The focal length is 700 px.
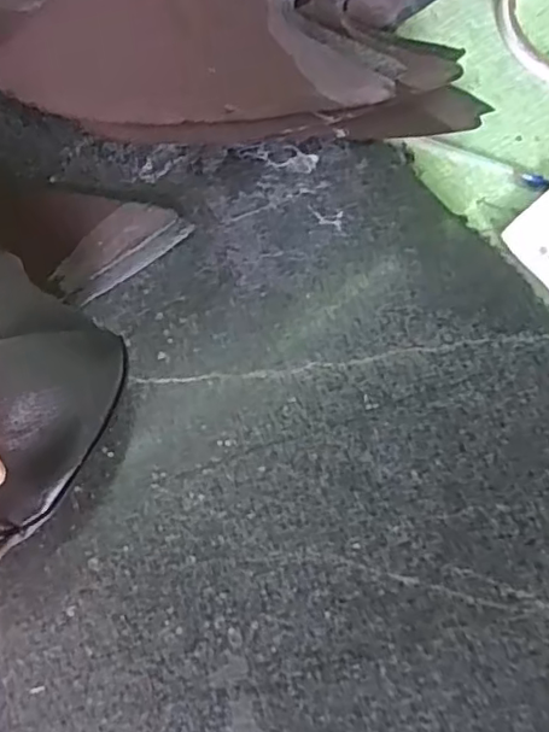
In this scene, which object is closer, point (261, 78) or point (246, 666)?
point (246, 666)

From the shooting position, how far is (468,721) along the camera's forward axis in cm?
25.8

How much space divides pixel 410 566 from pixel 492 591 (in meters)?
0.03

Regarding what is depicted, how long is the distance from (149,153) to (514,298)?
0.533 ft

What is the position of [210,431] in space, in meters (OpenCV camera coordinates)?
(-0.026, 0.025, 0.270)

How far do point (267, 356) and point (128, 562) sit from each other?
95 millimetres

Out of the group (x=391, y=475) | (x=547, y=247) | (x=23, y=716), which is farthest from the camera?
(x=547, y=247)

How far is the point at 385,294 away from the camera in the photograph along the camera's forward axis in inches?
11.59

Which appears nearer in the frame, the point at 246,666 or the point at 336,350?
the point at 246,666

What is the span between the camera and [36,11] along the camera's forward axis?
0.29 m

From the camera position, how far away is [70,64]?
0.946 feet

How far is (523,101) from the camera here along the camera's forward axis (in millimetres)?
360

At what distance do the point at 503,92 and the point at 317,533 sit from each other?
0.24 metres

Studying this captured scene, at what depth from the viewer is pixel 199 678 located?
24.8cm

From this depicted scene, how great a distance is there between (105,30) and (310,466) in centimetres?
20.6

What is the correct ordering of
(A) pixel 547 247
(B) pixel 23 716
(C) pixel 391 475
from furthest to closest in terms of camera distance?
1. (A) pixel 547 247
2. (C) pixel 391 475
3. (B) pixel 23 716

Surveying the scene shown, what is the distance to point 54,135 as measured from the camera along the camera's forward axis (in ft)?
0.95

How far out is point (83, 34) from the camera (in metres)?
0.29

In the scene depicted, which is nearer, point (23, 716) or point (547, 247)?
point (23, 716)

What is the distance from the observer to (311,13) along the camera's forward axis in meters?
0.32

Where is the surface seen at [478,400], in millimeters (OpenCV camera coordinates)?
(76, 13, 289)

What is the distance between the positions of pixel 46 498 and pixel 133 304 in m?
0.09

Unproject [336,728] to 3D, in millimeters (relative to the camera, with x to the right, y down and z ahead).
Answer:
(18, 123, 250)
